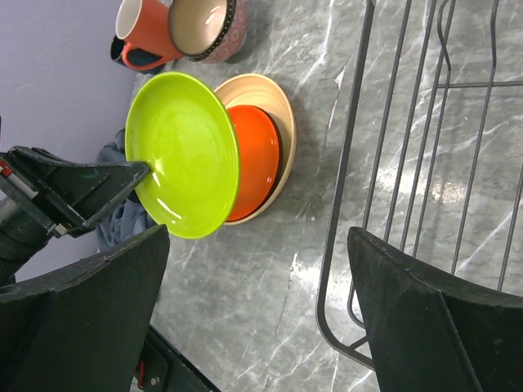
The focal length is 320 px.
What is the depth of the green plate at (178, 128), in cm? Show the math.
True size ≈ 14.8 cm
Edges: (159, 74), (207, 234)
Size in the image = √((207 - 159)² + (234 - 74)²) = 167 px
Distance from the camera = focal length × true size / size in the image = 320 × 14.8 / 167 = 28.4 cm
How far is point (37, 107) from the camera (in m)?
0.61
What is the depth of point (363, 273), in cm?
12.6
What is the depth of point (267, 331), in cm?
38.4
